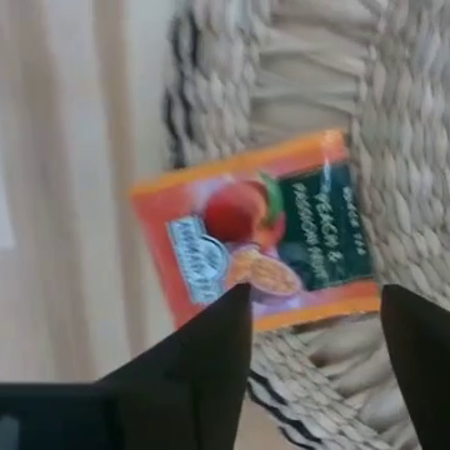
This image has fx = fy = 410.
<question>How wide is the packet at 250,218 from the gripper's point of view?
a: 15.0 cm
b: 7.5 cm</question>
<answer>b: 7.5 cm</answer>
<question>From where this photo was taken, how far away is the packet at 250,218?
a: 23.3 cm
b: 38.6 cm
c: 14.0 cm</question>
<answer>c: 14.0 cm</answer>
